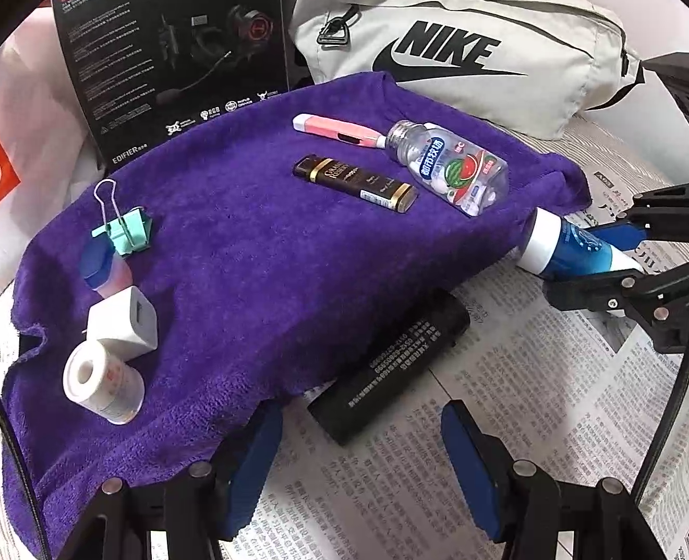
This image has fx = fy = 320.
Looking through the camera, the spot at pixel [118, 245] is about 17.2 centimeters away.
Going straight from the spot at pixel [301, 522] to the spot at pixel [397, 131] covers 22.3 centimeters.
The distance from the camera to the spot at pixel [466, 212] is 17.9 centimeters.
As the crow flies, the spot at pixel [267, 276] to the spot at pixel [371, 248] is 5.5 centimeters.
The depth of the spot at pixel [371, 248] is 16.7 centimeters.
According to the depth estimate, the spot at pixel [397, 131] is 19.8 centimeters from the camera.
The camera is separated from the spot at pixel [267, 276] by 15.9 centimeters.
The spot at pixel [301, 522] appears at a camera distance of 9.4 centimeters.
